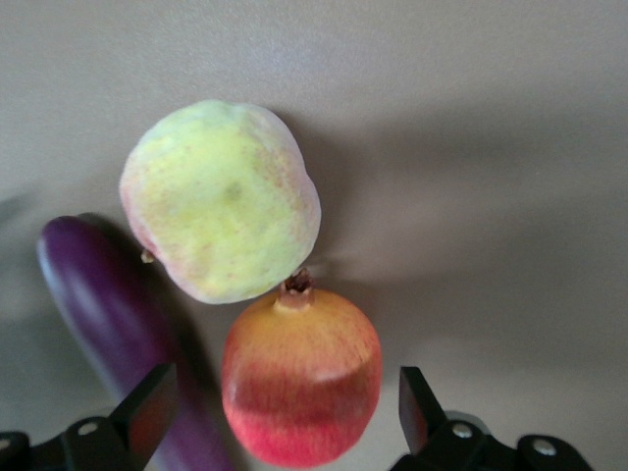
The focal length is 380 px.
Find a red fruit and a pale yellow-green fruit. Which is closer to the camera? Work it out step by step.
Red fruit: pixel (301, 362), depth ≈ 15.0 cm
Pale yellow-green fruit: pixel (219, 195), depth ≈ 12.6 cm
Depths: 12.6 < 15.0
Answer: pale yellow-green fruit
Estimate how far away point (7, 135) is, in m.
0.20
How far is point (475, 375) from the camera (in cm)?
20.6
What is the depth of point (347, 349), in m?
0.16
